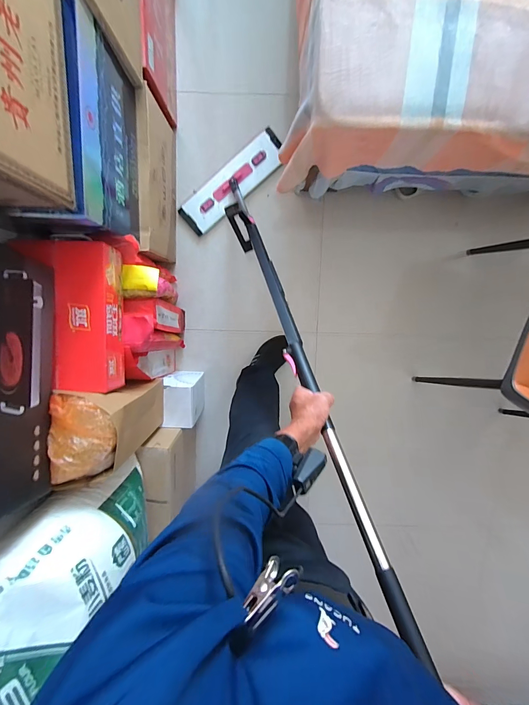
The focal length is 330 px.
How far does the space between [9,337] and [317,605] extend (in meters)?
0.656

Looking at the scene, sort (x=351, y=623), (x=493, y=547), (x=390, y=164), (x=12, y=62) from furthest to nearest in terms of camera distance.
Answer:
(x=493, y=547) > (x=390, y=164) > (x=12, y=62) > (x=351, y=623)

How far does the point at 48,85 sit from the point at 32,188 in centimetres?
18.0

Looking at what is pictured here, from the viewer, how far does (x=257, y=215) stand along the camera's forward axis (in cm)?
116.6

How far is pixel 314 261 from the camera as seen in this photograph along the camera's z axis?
3.972 ft

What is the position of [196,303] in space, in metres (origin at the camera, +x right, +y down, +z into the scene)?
(-0.258, -0.185, 1.244)

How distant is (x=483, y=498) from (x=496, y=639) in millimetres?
579

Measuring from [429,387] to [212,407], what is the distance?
1092 millimetres

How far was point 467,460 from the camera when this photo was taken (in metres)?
1.625

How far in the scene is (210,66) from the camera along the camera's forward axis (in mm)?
1774

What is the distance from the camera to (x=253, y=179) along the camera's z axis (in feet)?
3.705

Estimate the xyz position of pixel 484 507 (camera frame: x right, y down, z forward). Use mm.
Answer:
(1066, 753, 1583)

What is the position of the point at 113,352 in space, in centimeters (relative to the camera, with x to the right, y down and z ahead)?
(-36.8, 0.1, 79.8)

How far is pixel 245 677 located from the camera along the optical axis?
0.179 metres

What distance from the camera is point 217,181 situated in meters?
1.139

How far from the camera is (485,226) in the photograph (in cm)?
115.4

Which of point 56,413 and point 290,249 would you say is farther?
point 290,249

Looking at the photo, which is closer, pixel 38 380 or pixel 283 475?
pixel 283 475

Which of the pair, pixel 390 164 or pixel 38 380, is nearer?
pixel 38 380

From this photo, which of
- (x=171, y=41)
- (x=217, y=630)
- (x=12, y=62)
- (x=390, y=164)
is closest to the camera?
(x=217, y=630)

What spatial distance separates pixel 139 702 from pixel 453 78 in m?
0.953

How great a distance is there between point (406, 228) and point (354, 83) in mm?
699

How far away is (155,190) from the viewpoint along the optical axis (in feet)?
3.023
